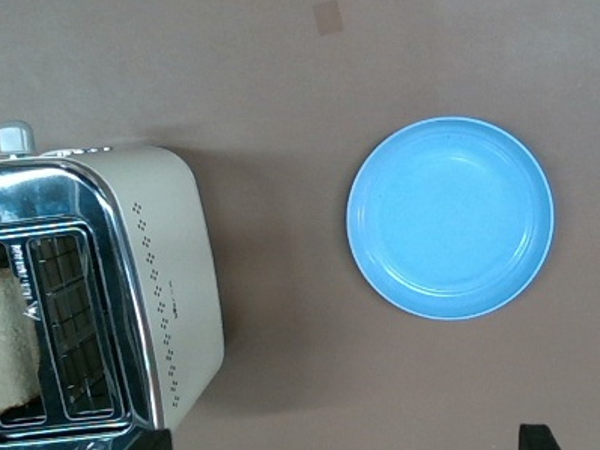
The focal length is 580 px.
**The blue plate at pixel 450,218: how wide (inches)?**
That'd be about 7.8 inches.

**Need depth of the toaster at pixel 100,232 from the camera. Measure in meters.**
It's 0.409 meters away.

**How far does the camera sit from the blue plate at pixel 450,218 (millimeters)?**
Approximately 576 millimeters.

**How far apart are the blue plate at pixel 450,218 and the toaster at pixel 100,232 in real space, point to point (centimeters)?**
About 31.3 centimeters.

